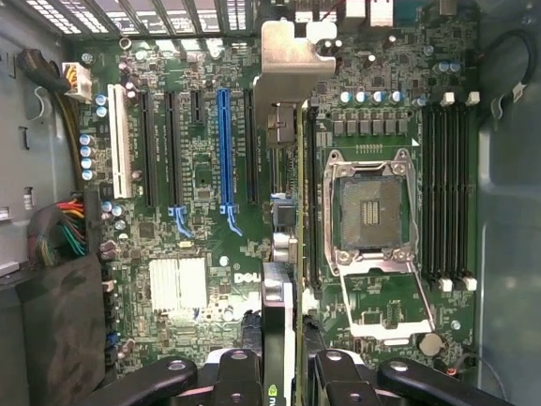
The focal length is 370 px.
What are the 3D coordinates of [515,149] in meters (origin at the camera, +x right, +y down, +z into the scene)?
(0.180, -0.039, 0.274)

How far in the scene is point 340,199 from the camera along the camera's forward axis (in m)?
0.305

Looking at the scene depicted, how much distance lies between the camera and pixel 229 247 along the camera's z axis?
0.996ft

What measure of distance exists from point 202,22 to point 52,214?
0.564ft

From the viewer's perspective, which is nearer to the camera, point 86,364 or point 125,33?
point 86,364

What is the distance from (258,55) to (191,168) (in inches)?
4.12

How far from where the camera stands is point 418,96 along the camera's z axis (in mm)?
306

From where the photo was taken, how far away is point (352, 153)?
1.000ft

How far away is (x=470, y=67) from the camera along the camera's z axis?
1.006 ft

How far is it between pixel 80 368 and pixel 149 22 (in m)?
0.247

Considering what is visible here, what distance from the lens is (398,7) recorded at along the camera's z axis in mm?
291

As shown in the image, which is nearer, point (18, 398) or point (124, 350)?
point (18, 398)

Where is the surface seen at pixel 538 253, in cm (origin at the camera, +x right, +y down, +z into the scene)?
(18.2, 3.4, 25.1)

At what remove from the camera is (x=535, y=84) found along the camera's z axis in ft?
0.825

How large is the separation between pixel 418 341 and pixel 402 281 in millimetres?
53

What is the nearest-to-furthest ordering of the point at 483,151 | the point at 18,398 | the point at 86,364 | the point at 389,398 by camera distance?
1. the point at 389,398
2. the point at 18,398
3. the point at 86,364
4. the point at 483,151

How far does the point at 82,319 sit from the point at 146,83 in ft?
0.600

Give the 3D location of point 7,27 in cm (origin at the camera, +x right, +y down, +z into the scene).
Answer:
(-16.0, -10.6, 22.1)

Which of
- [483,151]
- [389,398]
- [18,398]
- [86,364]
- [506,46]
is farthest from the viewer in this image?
[483,151]

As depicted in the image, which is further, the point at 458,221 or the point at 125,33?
the point at 458,221

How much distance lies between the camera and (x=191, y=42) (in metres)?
0.294

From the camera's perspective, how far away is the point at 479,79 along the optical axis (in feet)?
1.004

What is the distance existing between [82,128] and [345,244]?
0.765ft
